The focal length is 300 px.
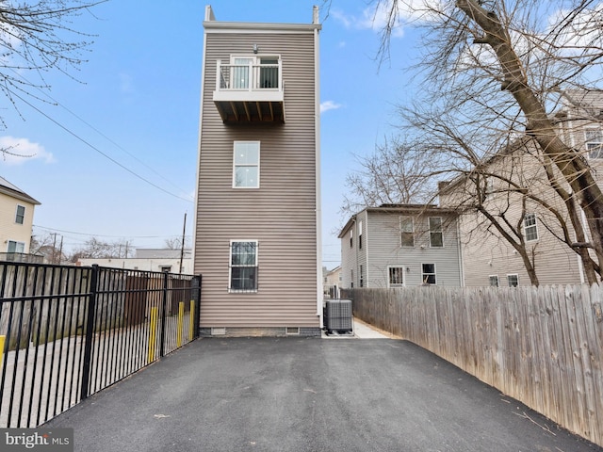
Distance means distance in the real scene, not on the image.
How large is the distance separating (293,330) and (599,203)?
21.7ft

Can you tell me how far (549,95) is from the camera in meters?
4.23

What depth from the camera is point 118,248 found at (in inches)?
2030

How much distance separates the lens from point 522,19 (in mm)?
4352

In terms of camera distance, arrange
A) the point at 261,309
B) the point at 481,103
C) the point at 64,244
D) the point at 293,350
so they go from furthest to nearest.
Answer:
the point at 64,244
the point at 261,309
the point at 293,350
the point at 481,103

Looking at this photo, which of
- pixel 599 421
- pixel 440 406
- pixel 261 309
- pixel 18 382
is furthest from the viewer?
pixel 261 309

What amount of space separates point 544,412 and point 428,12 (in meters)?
6.20

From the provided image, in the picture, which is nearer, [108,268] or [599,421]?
[599,421]

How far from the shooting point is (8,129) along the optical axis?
333 centimetres

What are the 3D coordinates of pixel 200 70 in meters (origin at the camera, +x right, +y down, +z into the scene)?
(-3.02, -4.66, 8.96)

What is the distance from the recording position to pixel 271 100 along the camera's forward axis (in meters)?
7.87

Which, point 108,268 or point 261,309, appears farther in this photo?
point 261,309

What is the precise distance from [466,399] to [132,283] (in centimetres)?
605

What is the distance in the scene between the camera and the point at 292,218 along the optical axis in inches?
329

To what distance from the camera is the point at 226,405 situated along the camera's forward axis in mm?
3490

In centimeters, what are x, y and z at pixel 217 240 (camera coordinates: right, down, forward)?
(-232, 40, 825)

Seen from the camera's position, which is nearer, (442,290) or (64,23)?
(64,23)

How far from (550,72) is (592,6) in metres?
0.95

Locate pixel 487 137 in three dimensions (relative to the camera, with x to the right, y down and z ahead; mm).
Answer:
(3051, -1460, 4922)

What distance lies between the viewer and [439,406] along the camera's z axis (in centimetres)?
354

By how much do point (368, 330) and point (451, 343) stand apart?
14.1 feet

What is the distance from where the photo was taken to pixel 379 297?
34.4 ft

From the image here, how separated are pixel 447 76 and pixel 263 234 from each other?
556 centimetres
